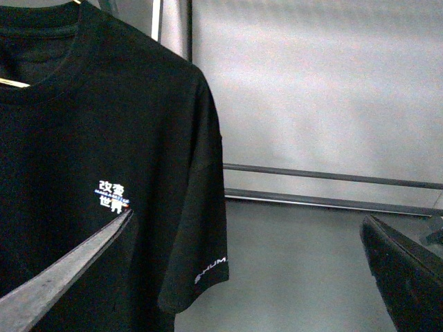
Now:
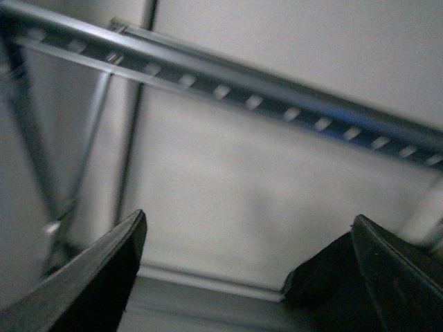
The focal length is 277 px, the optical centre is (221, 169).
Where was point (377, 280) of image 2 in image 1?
on the gripper
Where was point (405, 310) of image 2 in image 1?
on the gripper
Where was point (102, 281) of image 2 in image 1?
on the gripper
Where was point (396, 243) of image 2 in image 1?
on the gripper
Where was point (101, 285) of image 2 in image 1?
on the gripper
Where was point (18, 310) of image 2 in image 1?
on the gripper
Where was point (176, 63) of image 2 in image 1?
out of view
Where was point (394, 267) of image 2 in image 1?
on the gripper
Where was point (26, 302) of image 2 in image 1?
on the gripper
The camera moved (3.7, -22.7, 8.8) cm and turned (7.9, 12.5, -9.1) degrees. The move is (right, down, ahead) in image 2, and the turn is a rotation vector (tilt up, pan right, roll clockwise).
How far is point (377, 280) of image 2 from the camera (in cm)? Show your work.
Match in image 1: it moves with the camera, so can't triangulate
Depth by eye ≈ 8.6 cm
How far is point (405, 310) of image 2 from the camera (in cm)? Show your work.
Match in image 1: it moves with the camera, so can't triangulate
Depth by eye ≈ 7.4 cm
